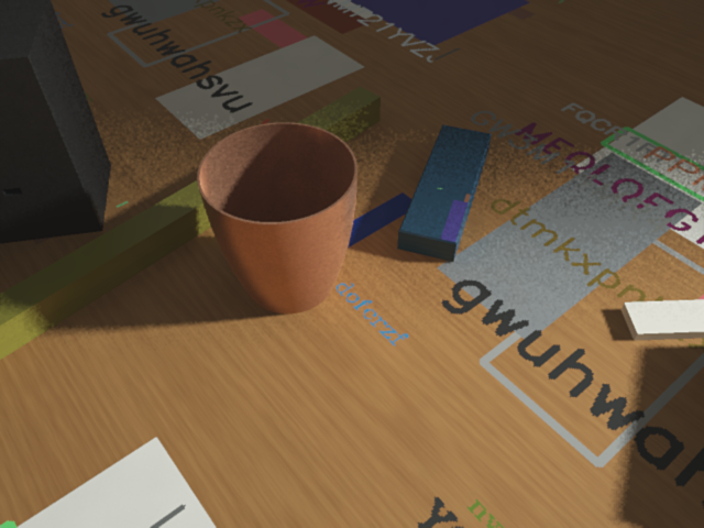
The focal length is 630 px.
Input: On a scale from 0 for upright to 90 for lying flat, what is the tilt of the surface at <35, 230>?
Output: Roughly 0 deg.
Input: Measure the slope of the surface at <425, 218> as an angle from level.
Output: Roughly 0 deg.
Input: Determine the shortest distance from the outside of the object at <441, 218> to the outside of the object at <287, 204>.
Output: Roughly 1.2 inches.
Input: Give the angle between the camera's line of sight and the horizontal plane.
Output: Roughly 48 deg.
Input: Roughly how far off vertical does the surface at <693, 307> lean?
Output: Roughly 90 deg.
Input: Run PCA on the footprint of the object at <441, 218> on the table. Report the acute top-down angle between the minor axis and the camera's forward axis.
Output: Roughly 71 deg.
